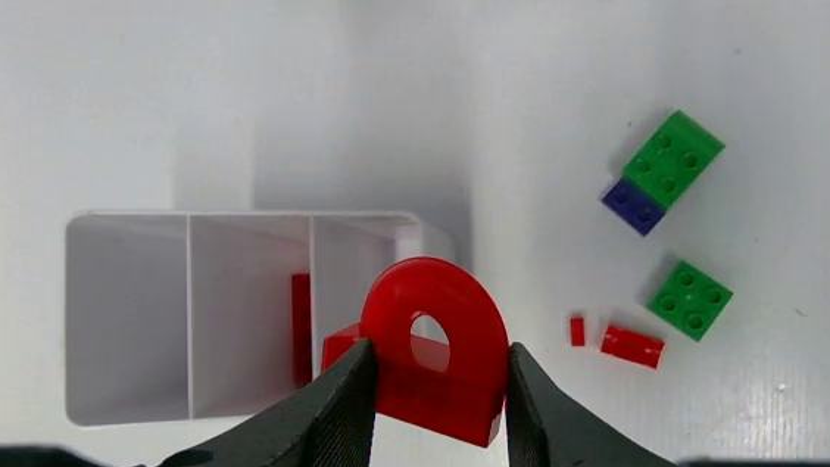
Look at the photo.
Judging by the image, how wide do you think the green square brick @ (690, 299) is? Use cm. Around 3.1 centimeters, I'd say.
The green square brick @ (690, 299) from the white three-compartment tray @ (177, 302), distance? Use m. Roughly 0.274 meters in a straight line.
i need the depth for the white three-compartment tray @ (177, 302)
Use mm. Roughly 313 millimeters.
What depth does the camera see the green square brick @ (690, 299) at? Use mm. The green square brick @ (690, 299) sits about 297 millimeters away.
